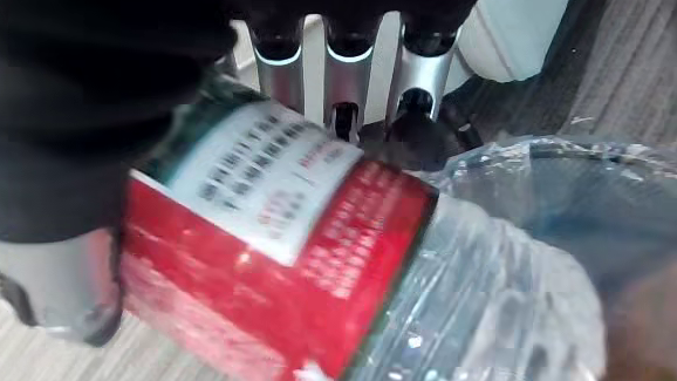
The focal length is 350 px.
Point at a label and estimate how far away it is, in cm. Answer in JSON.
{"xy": [273, 286], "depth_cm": 6.0}
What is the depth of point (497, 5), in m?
0.343
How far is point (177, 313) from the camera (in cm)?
7.3
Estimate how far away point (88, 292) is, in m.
0.080
